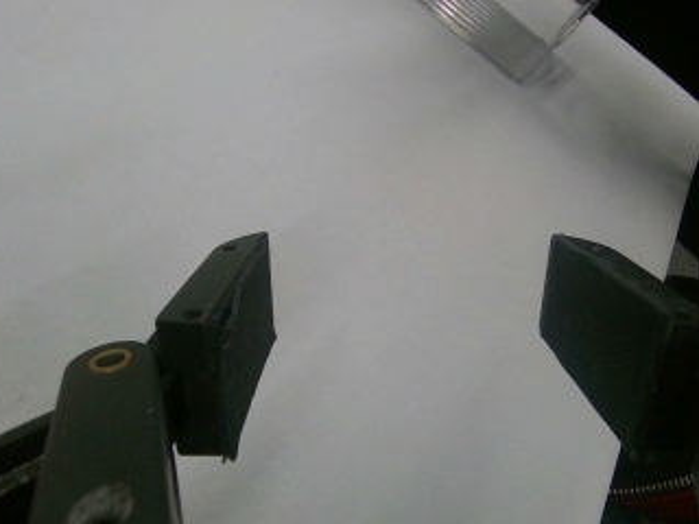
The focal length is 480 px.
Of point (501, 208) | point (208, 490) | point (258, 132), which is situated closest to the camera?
point (208, 490)

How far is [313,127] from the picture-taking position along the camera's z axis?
24.4 cm

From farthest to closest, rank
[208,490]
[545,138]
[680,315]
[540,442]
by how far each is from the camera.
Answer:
1. [545,138]
2. [540,442]
3. [208,490]
4. [680,315]

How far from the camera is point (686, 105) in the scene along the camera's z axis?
46.2cm

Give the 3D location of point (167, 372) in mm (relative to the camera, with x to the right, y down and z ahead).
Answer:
(-28, 17, 72)

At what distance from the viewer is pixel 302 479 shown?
0.157 meters

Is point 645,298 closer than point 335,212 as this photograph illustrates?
Yes

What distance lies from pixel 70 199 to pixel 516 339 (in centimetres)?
19.8

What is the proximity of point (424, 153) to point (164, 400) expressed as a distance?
0.752 ft

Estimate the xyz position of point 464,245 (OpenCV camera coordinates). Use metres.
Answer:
(0.059, -0.008, 0.244)

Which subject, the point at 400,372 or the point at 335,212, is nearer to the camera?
the point at 400,372

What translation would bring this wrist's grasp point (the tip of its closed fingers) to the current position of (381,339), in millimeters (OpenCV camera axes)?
(1, 30, 85)

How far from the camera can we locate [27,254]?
0.160 m

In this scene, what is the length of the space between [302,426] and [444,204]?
141mm

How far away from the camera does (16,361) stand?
0.144 m

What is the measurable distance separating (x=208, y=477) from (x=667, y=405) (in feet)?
0.418

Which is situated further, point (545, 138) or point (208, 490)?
point (545, 138)

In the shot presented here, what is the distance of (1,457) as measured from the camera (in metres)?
0.061

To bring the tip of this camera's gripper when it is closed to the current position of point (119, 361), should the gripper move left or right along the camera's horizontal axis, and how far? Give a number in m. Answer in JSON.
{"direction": "left", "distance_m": 0.048}

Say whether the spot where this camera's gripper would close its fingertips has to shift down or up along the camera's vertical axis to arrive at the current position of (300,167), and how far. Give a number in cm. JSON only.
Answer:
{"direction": "up", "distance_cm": 4.7}

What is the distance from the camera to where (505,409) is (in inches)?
7.95

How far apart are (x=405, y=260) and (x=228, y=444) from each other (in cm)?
15.6

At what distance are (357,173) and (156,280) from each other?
0.112 meters

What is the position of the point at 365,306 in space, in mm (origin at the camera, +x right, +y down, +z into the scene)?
(7, 19, 201)

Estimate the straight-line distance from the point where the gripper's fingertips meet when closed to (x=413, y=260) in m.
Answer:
0.114

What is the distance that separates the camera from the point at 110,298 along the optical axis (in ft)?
0.535

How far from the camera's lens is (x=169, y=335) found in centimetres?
7.1
